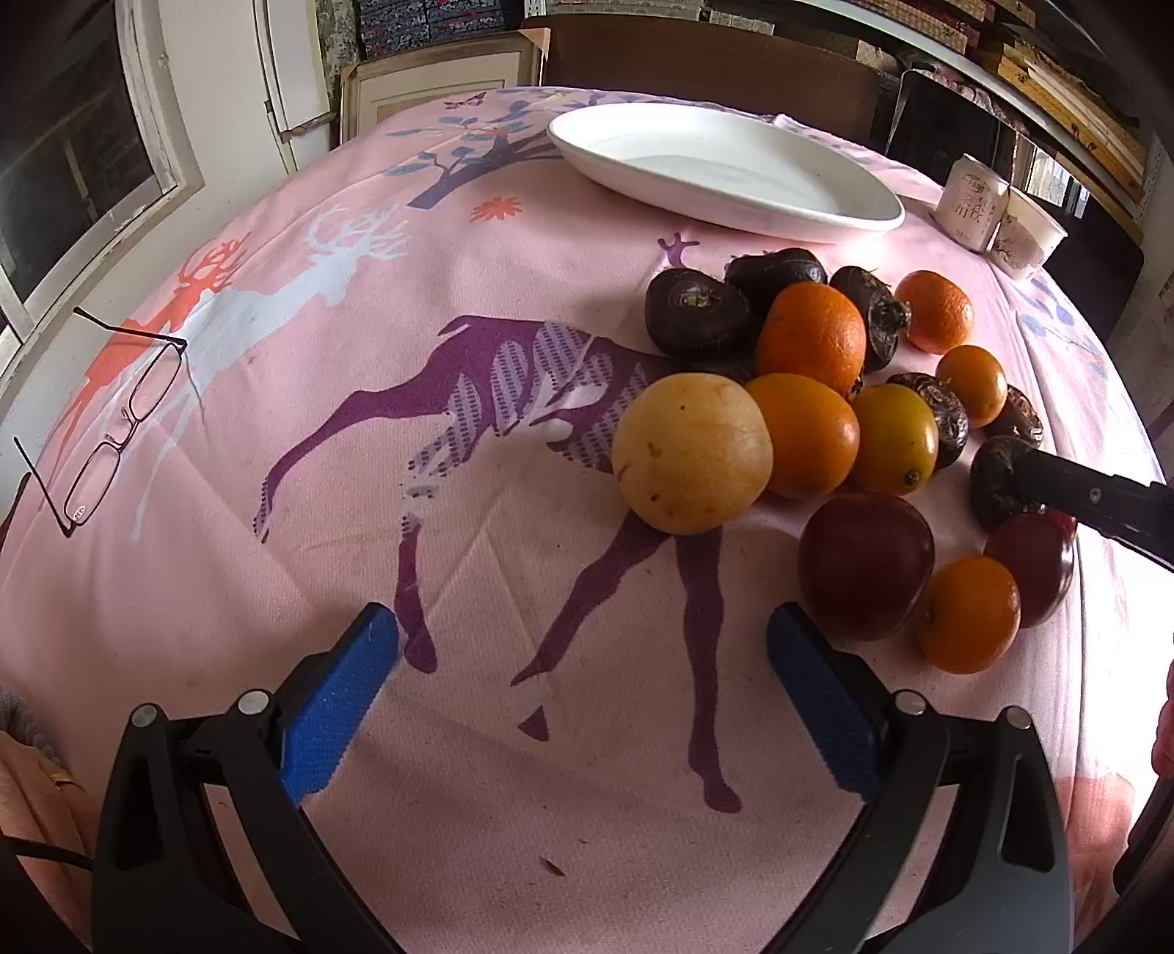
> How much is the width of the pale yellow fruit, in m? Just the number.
0.041
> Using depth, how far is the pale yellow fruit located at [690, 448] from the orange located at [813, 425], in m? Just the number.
0.040
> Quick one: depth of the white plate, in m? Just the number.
0.278
